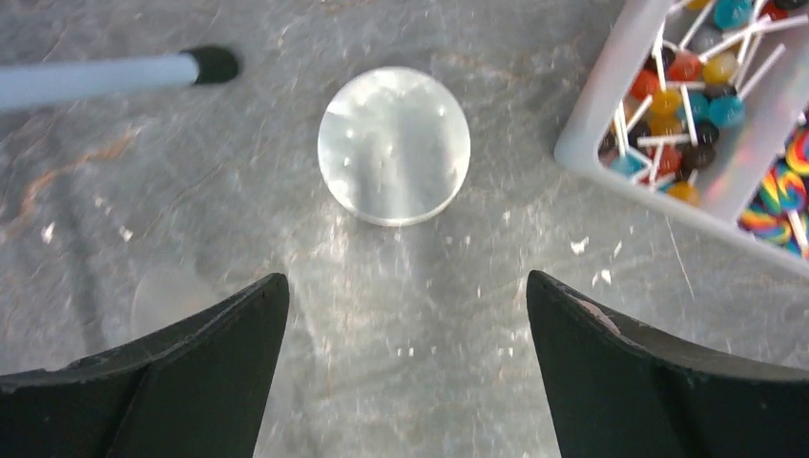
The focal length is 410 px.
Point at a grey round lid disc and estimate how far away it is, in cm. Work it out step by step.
Location: (394, 128)
Edge pixels: (394, 67), (394, 225)
Span in pixels = 225 − 67 = 158 px
Real span ≈ 8.3 cm
Distance from the camera = focal length × real span / span in pixels = 410 × 8.3 / 158 = 21.5 cm
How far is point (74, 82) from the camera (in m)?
0.156
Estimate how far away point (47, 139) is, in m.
0.235
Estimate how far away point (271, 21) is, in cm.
22.0
